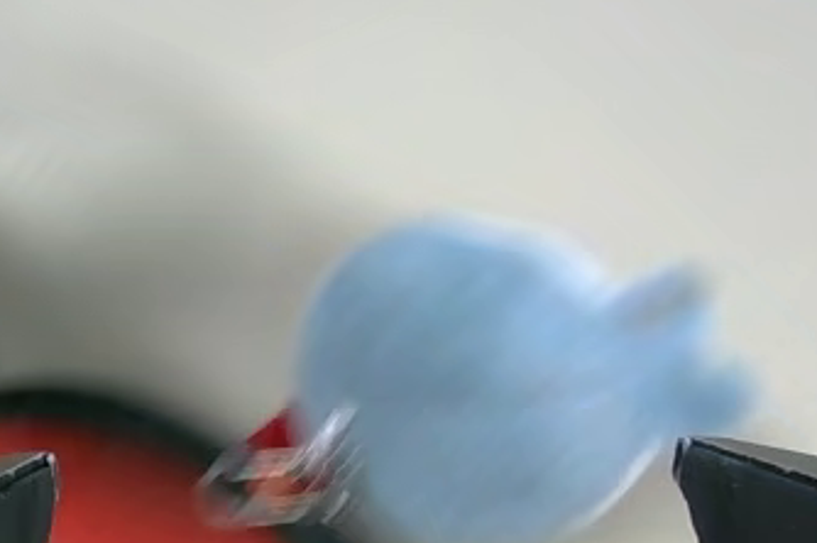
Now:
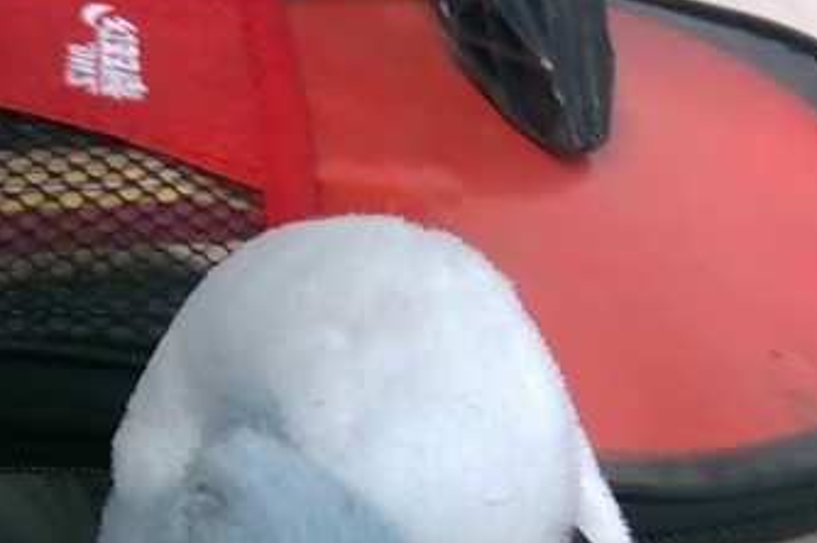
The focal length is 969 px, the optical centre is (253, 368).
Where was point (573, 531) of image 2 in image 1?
on the gripper
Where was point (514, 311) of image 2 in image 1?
moved
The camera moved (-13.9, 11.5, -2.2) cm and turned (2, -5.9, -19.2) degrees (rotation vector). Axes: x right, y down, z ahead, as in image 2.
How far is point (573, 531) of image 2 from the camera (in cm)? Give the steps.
In image 1: it moves with the camera, so can't triangulate
Depth ≈ 7.4 cm
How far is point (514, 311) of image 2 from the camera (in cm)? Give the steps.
In image 1: it moved, so can't triangulate
Depth ≈ 8.0 cm
